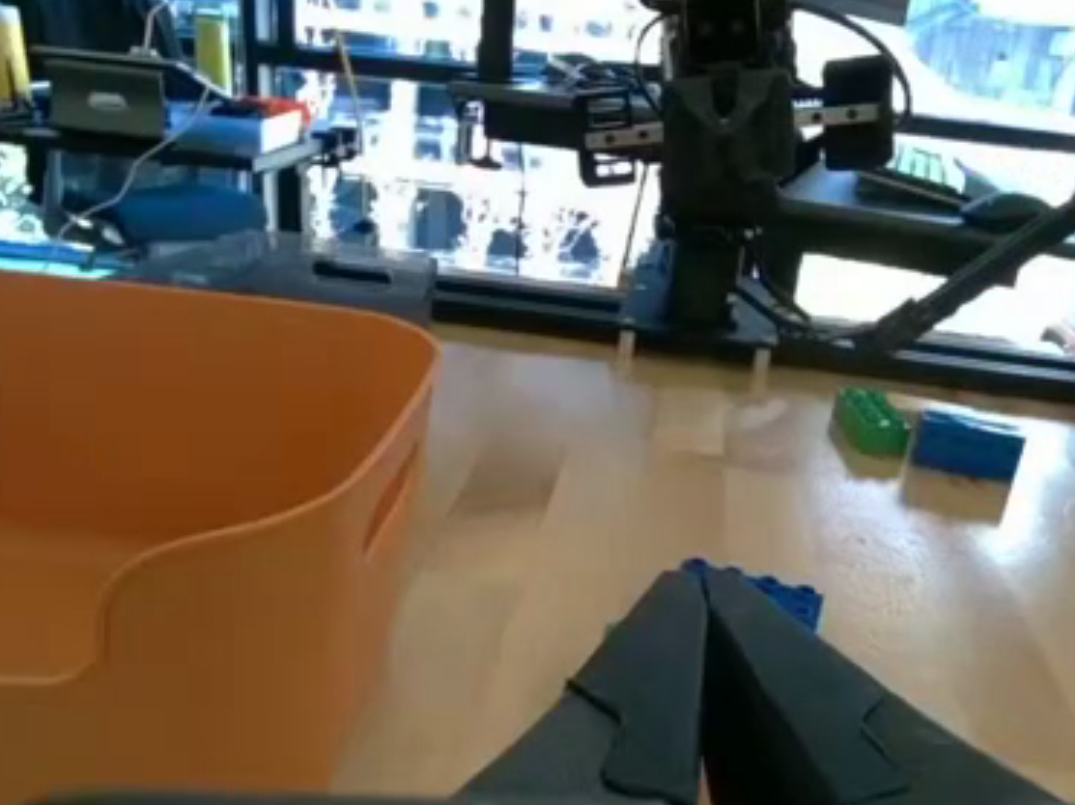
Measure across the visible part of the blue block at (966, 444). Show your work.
Physical span ≈ 6.6 cm
Opposite edges: (917, 435), (1022, 456)
Span in the image = √((1022 − 917)² + (456 − 435)²) = 107 px
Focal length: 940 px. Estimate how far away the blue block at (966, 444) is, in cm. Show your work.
Distance = focal length × physical span / span in the image = 940 × 6.6 / 107 = 58.0 cm
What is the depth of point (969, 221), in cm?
106.2
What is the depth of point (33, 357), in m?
0.376
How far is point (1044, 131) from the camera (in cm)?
341.8
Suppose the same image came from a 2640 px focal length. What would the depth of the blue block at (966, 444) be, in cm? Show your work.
Distance = focal length × physical span / span in the image = 2640 × 6.6 / 107 = 162.8 cm
